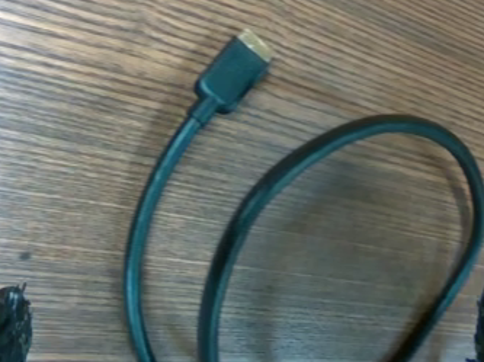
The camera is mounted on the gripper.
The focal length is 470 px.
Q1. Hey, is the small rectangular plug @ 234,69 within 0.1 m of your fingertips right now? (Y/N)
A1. Y

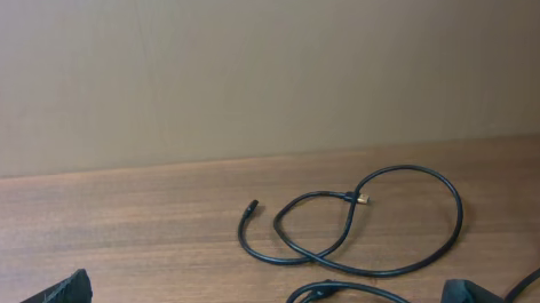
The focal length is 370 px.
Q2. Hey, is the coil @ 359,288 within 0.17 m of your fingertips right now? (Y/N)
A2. N

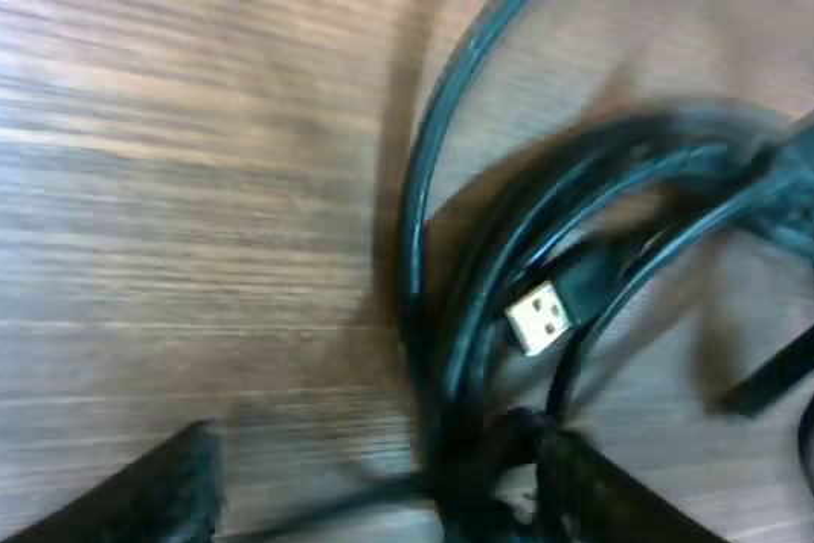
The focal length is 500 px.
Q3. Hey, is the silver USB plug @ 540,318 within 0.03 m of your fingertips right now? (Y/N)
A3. N

